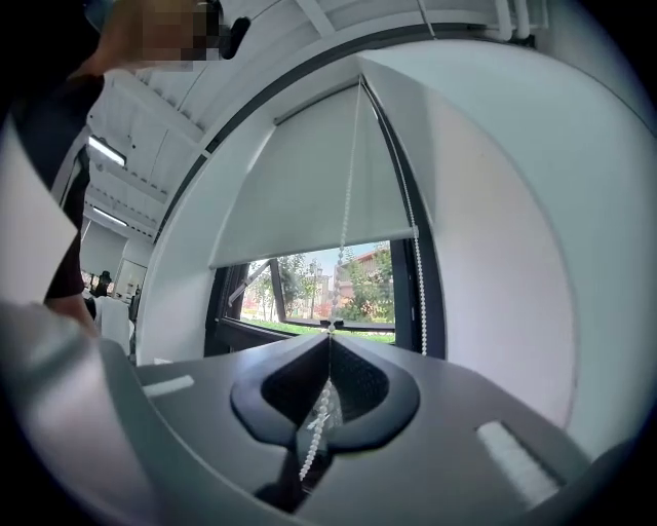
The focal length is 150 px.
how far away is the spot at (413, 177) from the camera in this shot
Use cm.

~30 cm

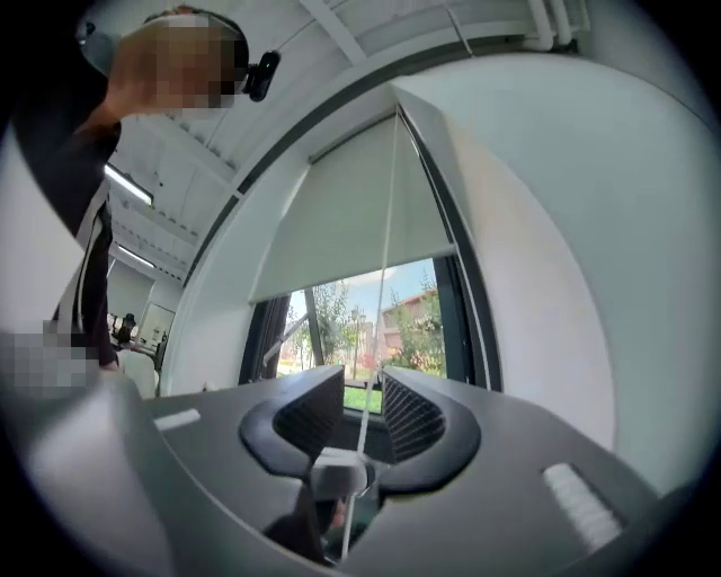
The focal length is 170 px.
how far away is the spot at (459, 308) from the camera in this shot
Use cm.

~29 cm

